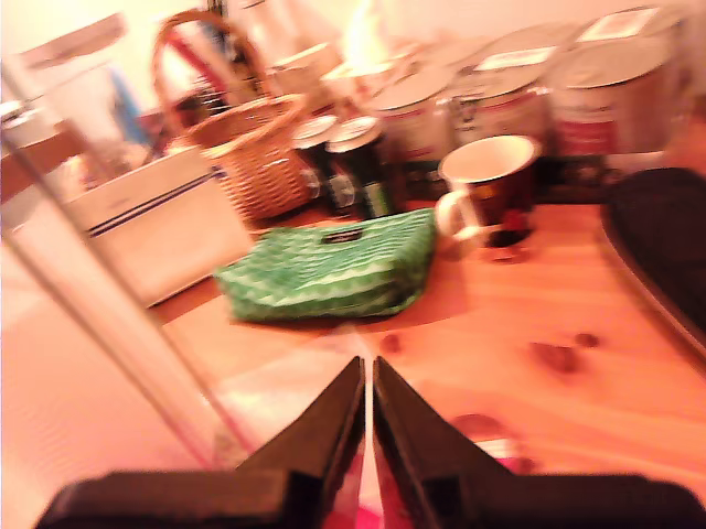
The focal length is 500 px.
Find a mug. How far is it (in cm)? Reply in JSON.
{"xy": [493, 186], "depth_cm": 43.6}
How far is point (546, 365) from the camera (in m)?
0.356
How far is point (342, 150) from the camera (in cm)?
52.8
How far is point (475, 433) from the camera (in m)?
0.331
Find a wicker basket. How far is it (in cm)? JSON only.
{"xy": [246, 140], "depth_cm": 61.0}
